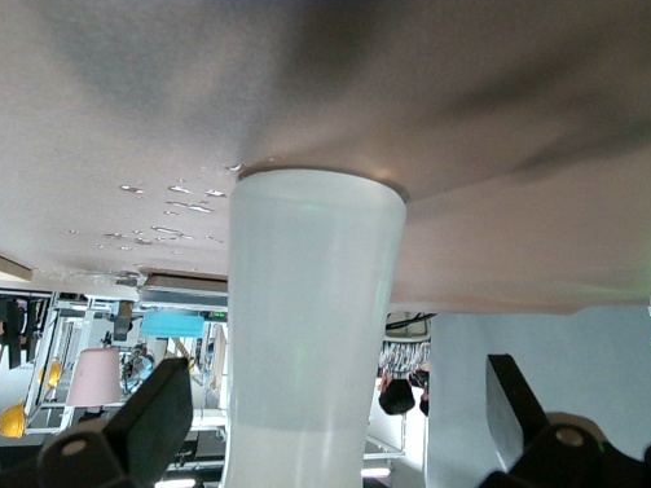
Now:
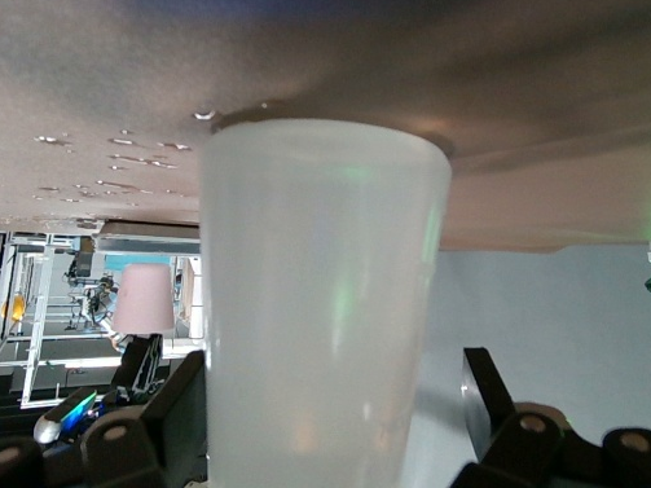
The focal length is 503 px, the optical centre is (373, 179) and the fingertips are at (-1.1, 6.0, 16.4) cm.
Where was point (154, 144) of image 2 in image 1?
[200, 191]
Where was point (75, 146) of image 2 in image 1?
[144, 193]
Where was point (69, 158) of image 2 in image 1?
[136, 204]
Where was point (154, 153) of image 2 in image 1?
[199, 199]
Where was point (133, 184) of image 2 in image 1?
[180, 229]
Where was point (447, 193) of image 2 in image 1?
[401, 234]
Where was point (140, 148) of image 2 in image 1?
[189, 194]
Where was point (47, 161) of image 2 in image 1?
[118, 207]
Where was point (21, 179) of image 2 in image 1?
[93, 225]
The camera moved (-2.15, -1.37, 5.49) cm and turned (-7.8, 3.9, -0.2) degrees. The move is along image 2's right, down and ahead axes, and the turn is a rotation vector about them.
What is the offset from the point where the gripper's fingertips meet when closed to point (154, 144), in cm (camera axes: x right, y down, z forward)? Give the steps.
Same point in image 1: (200, 191)
Lens distortion: small
Corrected for the turn = (200, 191) rotated by (7.8, -3.9, 0.2) degrees = (160, 121)
Disparity in y = 121 - 144 = -23 px
Pixels from centre = 121 - 179 = -58 px
Depth = (focal length * move down - pixels from centre * move ahead) / disparity = (503 * (-1.37) - (-58) * 5.49) / (-23) = (-689.11 - (-318.42)) / (-23) = -370.69 / (-23) = 16.1 cm
Right of the camera = (x - centre x) * depth / focal length = (154 - 373) * 16.1 / 503 = -7.0 cm
Down from the camera = (y - centre y) * depth / focal length = (144 - 179) * 16.1 / 503 = -1.1 cm
From the fingertips = (right, down, depth) - fingertips = (-7.0, -1.1, 16.1) - (-1.1, 6.0, 16.4) = (-5.9, -7.1, -0.3) cm
If I closed now, would that point be between the fingertips? no
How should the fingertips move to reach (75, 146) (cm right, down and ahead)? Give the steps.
Same point in image 1: (144, 193)
Lens distortion: small
Corrected for the turn = (144, 193) rotated by (7.8, -3.9, 0.2) degrees = (100, 123)
Disparity in x = 100 - 75 = 25 px
Pixels from centre = 100 - 373 = -273 px
Depth = (focal length * move right - pixels from centre * move ahead) / disparity = (503 * (-2.15) - (-273) * 5.49) / 25 = (-1081.45 - (-1498.77)) / 25 = 417.32 / 25 = 16.7 cm
Right of the camera = (x - centre x) * depth / focal length = (75 - 373) * 16.7 / 503 = -9.9 cm
Down from the camera = (y - centre y) * depth / focal length = (146 - 179) * 16.7 / 503 = -1.1 cm
From the fingertips = (right, down, depth) - fingertips = (-9.9, -1.1, 16.7) - (-1.1, 6.0, 16.4) = (-8.8, -7.1, 0.3) cm
If I closed now, would that point be between the fingertips? no
